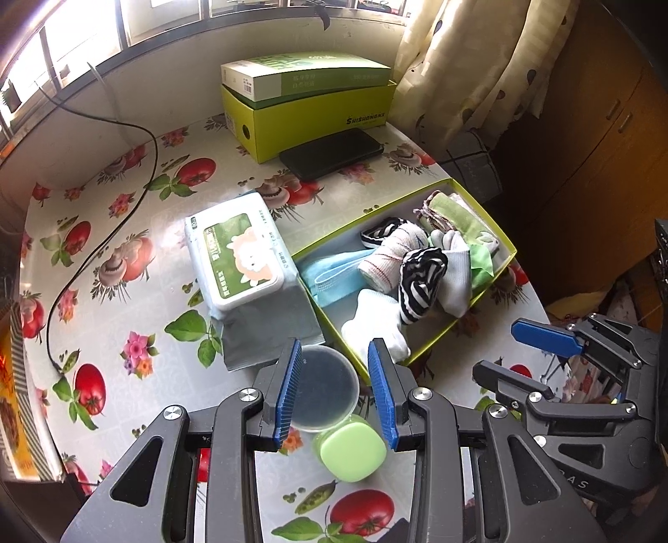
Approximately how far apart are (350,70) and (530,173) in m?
0.79

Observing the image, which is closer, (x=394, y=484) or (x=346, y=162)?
(x=394, y=484)

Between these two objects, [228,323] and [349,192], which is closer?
[228,323]

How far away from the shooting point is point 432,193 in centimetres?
31.0

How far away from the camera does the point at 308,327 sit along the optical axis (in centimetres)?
23.0

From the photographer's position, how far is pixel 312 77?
10.51 inches

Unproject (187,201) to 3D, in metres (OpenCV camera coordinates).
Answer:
(-0.207, -0.112, 0.313)

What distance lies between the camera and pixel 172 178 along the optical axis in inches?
12.96

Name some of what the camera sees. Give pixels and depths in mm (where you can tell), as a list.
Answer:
- green square case (353, 452): 165 mm
- black phone (331, 154): 365 mm
- green cloth (459, 217): 295 mm
- white sock (371, 321): 230 mm
- black cable (84, 259)
- curtain (471, 62)

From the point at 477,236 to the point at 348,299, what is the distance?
0.601ft

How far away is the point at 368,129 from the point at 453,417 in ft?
1.61

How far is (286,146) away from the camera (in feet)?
1.17

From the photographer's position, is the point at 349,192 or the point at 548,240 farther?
the point at 548,240

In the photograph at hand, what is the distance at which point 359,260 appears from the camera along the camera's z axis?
0.27 metres

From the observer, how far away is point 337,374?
0.19 meters

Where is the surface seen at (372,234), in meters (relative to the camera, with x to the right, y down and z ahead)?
(0.048, -0.055, 0.303)

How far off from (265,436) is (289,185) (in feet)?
1.09

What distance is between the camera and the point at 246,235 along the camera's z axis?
0.734ft
